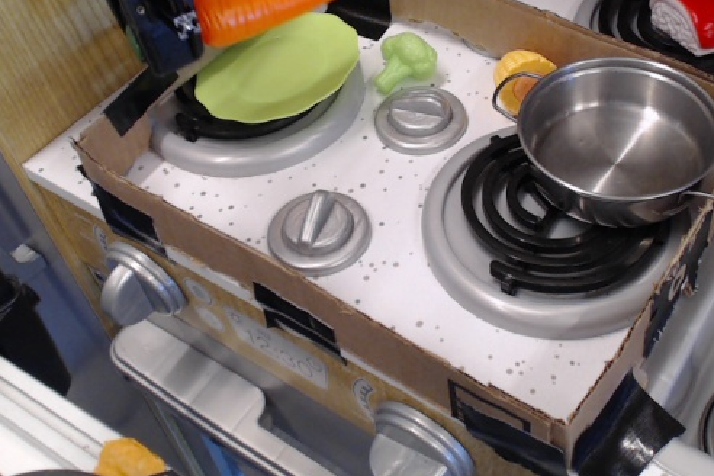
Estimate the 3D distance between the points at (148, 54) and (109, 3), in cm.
3.7
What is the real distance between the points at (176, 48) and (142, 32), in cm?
2.6
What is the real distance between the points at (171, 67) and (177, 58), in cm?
0.5
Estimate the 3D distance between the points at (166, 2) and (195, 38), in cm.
3.5
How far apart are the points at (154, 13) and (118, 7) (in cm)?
3.8
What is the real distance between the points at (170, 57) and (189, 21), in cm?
4.9
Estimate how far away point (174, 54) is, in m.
0.422
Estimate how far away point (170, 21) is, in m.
0.378
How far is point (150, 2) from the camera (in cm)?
39.1
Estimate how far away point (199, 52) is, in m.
0.425
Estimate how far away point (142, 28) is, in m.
0.395
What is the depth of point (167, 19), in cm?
38.1
